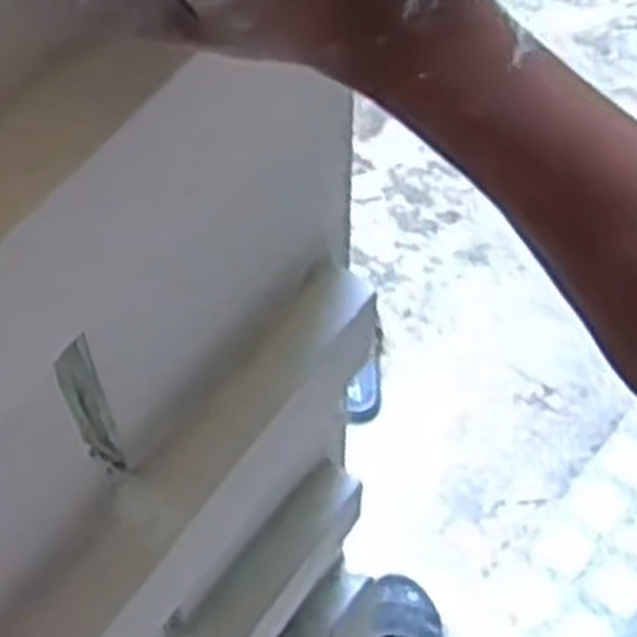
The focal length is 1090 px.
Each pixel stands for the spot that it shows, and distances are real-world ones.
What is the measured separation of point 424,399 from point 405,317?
0.162m

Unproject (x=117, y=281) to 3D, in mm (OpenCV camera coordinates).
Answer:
(-108, -20, 581)

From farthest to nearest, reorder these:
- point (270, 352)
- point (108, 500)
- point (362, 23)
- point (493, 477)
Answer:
point (493, 477), point (270, 352), point (108, 500), point (362, 23)

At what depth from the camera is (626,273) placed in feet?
1.283

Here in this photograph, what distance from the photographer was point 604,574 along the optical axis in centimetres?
168.5

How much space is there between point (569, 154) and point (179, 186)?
271 mm

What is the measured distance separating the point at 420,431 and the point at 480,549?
23.3 centimetres

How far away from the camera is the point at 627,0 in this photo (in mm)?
2460

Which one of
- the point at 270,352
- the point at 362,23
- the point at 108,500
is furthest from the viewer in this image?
the point at 270,352

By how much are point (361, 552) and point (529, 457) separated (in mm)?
339

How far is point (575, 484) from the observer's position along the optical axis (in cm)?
177.1

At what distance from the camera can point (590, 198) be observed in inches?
15.01

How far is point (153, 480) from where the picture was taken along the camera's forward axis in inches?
22.81

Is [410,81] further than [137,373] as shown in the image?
No

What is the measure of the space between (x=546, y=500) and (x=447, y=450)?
181mm

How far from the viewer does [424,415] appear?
1.876m

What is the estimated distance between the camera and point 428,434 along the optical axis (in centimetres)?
185.3

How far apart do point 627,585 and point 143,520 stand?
4.160ft

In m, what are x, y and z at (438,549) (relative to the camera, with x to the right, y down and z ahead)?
(0.190, 0.366, 1.721)

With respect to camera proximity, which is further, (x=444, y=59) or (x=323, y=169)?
(x=323, y=169)

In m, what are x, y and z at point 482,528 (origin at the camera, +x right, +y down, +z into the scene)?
(0.262, 0.337, 1.748)

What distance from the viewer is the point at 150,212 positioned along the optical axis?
588 millimetres

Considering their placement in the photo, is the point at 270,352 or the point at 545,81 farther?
the point at 270,352
